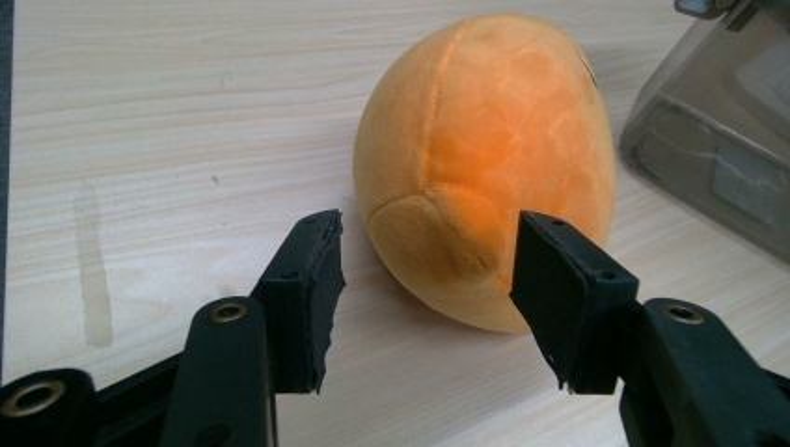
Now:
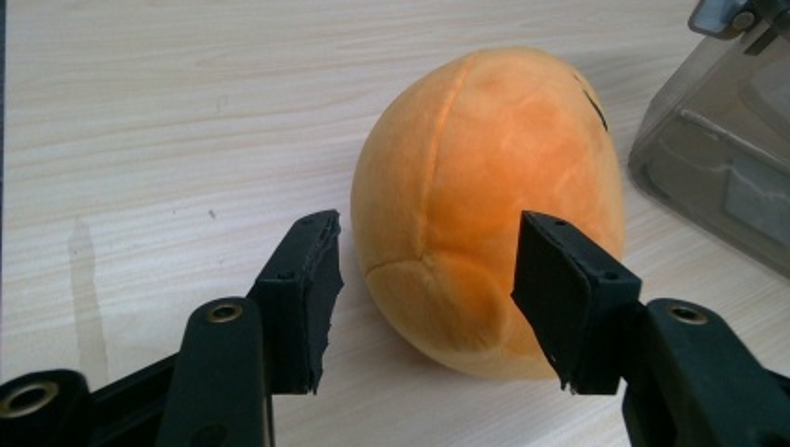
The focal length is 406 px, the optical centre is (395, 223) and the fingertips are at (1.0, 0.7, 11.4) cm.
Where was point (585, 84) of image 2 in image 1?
[576, 46]
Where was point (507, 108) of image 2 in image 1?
[504, 57]
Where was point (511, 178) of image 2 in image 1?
[508, 117]
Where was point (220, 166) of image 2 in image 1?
[223, 136]
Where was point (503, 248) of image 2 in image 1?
[502, 180]
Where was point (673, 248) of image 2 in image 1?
[662, 225]
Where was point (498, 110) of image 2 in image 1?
[496, 58]
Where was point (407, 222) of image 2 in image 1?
[409, 159]
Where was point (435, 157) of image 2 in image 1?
[436, 98]
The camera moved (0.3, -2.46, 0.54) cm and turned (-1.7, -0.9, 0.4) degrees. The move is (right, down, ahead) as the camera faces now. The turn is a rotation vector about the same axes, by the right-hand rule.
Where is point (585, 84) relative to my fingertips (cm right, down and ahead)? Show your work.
Match in image 1: (576, 46)
Lens distortion: small
With the camera's turn undone = (576, 46) rotated by (1.7, 0.9, -0.4) degrees = (585, 29)
Disparity in y = 29 - 84 = -55 px
Pixels from centre = 29 - 223 = -194 px
Depth = (focal length * move down - pixels from centre * move ahead) / disparity = (406 * (-2.46) - (-194) * 0.54) / (-55) = (-998.76 - (-104.76)) / (-55) = -894 / (-55) = 16.3 cm
Right of the camera = (x - centre x) * depth / focal length = (585 - 395) * 16.3 / 406 = 7.6 cm
Down from the camera = (y - centre y) * depth / focal length = (84 - 223) * 16.3 / 406 = -5.6 cm
Offset = (right, down, depth) - fingertips = (7.6, -5.6, 16.3) - (1.0, 0.7, 11.4) = (6.6, -6.3, 4.9) cm
Is that point where the fingertips would close? no
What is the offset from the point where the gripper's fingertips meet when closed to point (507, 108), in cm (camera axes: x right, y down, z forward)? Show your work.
Match in image 1: (504, 57)
Lens distortion: small
With the camera's turn undone = (504, 57) rotated by (1.7, 0.9, -0.4) degrees = (511, 41)
Disparity in y = 41 - 108 = -67 px
Pixels from centre = 41 - 223 = -182 px
Depth = (focal length * move down - pixels from centre * move ahead) / disparity = (406 * (-2.46) - (-182) * 0.54) / (-67) = (-998.76 - (-98.28)) / (-67) = -900.48 / (-67) = 13.4 cm
Right of the camera = (x - centre x) * depth / focal length = (507 - 395) * 13.4 / 406 = 3.7 cm
Down from the camera = (y - centre y) * depth / focal length = (108 - 223) * 13.4 / 406 = -3.8 cm
Offset = (right, down, depth) - fingertips = (3.7, -3.8, 13.4) - (1.0, 0.7, 11.4) = (2.7, -4.5, 2.0) cm
Is that point where the fingertips would close? no
